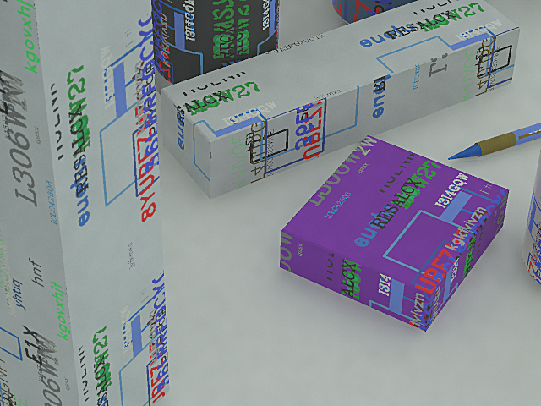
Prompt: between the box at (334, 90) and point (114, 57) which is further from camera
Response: box at (334, 90)

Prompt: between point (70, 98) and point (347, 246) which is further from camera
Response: point (347, 246)

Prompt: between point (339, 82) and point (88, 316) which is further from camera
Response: point (339, 82)

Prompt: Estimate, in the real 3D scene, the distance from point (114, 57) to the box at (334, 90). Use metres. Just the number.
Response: 0.254

